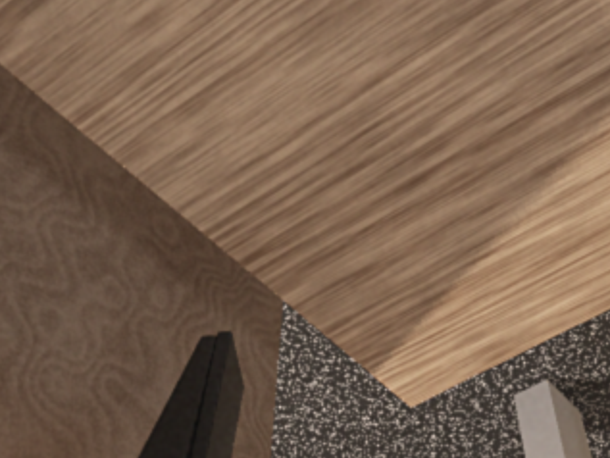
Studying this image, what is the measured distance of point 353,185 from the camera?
1.587 feet

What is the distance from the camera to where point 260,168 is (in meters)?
0.48

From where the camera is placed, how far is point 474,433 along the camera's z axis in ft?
7.22

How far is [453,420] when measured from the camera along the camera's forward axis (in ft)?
7.11

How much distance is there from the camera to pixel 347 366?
2.04 m
